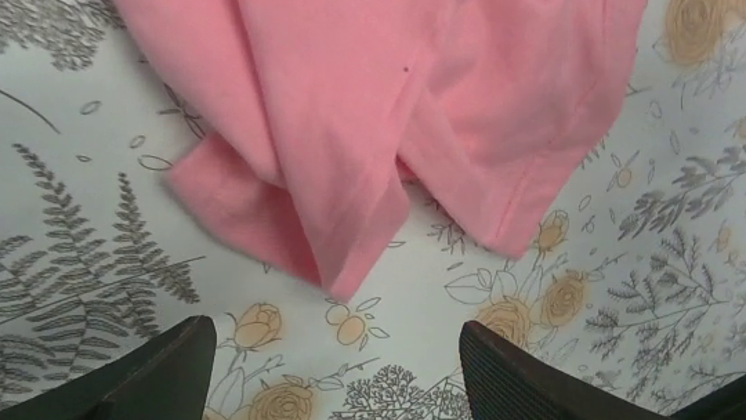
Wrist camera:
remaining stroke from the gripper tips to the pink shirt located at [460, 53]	7.9 centimetres
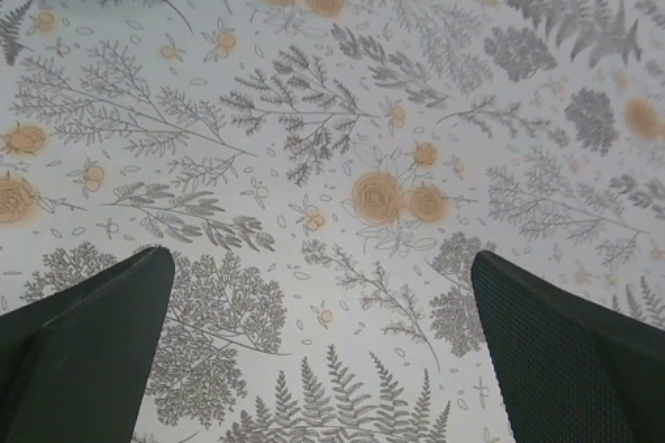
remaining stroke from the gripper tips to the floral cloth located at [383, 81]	24.4 centimetres
